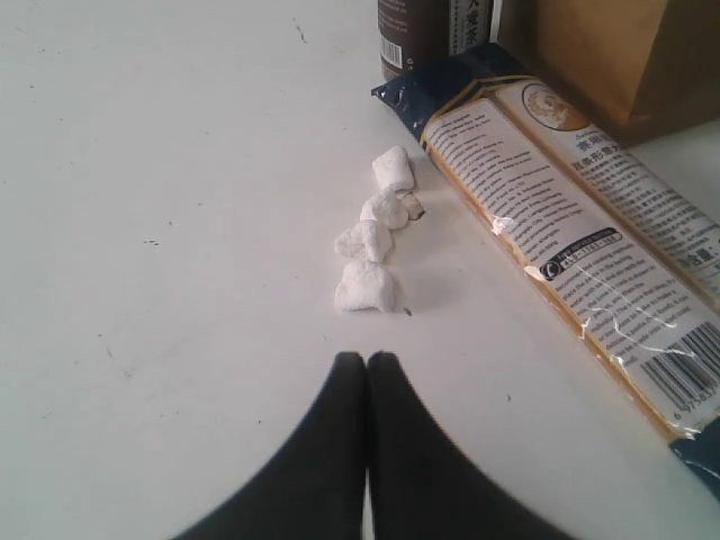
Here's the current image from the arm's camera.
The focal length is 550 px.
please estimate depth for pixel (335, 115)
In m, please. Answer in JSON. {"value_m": 0.372}
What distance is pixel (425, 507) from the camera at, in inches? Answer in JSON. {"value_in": 2.5}
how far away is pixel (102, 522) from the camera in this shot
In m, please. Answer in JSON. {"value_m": 0.218}
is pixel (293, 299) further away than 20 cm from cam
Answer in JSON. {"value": true}
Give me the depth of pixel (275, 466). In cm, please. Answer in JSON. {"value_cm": 7.5}
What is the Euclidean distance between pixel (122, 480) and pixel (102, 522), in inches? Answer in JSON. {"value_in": 0.6}
